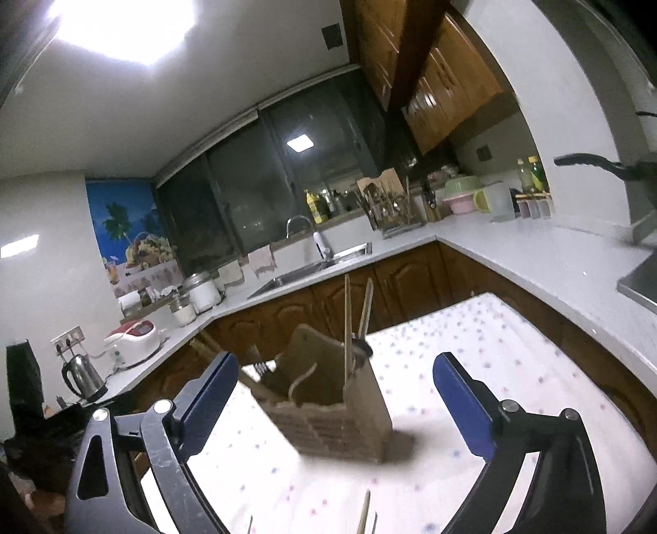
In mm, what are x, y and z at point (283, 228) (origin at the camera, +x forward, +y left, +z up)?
(2002, 405, 435)

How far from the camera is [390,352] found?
0.501 metres

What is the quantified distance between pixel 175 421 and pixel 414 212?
1735 millimetres

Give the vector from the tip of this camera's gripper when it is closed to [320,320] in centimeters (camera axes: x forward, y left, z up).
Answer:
(126.8, 7.5, -17.7)

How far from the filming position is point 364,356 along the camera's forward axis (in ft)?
0.798

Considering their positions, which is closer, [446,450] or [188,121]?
[446,450]

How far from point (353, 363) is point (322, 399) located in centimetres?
7.5

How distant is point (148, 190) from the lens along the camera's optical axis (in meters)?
1.912

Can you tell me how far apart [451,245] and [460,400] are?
980 millimetres

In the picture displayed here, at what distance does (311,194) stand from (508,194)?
129.2 cm

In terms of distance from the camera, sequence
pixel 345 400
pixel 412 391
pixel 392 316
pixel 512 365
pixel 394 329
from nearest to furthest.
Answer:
pixel 345 400, pixel 512 365, pixel 412 391, pixel 394 329, pixel 392 316

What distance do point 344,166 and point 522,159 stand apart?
1.327 m

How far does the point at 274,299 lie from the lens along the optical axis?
1.403 metres

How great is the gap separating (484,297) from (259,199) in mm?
1911

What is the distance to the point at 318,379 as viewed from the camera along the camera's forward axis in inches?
11.75

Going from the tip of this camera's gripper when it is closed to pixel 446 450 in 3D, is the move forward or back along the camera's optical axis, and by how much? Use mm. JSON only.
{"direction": "forward", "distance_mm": 102}

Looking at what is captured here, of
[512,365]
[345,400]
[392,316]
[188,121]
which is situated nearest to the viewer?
[345,400]

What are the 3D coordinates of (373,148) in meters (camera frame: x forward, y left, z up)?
(1.750, -0.303, 1.037)

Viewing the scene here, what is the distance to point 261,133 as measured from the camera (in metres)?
1.833

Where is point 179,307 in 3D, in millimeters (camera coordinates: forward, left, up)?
(1515, 1071, -175)

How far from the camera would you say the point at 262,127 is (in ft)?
5.962

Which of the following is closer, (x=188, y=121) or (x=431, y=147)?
(x=431, y=147)

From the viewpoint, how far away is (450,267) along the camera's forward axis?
44.37 inches

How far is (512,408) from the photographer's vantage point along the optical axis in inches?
2.41

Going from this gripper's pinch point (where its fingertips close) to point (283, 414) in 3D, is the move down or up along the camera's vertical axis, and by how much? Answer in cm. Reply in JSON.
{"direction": "down", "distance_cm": 13.0}

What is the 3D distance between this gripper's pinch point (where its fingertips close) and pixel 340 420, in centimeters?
15.9

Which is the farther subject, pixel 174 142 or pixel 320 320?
pixel 174 142
